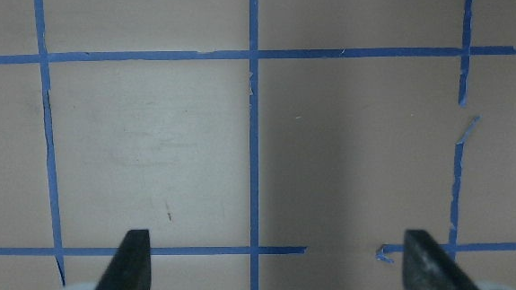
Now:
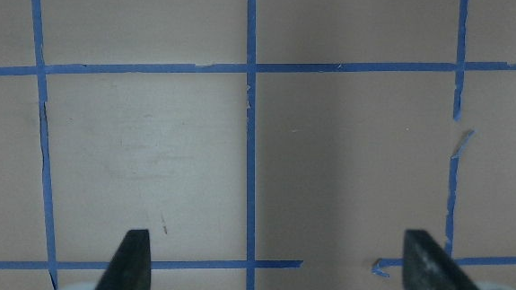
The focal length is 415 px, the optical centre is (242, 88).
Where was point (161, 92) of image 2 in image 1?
[164, 80]
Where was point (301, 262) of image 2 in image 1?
[305, 248]
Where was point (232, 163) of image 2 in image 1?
[236, 150]
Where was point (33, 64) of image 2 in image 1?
[36, 52]
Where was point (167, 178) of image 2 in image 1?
[170, 165]
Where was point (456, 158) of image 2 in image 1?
[461, 144]
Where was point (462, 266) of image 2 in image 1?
[466, 255]
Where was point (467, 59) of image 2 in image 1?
[472, 44]
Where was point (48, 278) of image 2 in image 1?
[55, 265]
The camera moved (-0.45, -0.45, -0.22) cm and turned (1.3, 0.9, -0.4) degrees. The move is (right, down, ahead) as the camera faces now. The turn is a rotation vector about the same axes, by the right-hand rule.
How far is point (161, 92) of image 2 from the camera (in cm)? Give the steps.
Same point in image 1: (164, 80)
Lens distortion: small
With the camera's turn undone = (164, 80) rotated by (-1.3, -0.9, 0.4) degrees = (157, 89)
Parallax in x = 157 - 161 = -4 px, too small to triangulate
Estimated depth ≈ 48.2 cm
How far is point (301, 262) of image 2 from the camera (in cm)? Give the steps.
Same point in image 1: (305, 248)
Lens distortion: small
With the camera's turn undone = (305, 248) rotated by (-1.3, -0.9, 0.4) degrees = (298, 259)
Parallax in x = 298 - 301 = -3 px, too small to triangulate
Estimated depth ≈ 50.9 cm
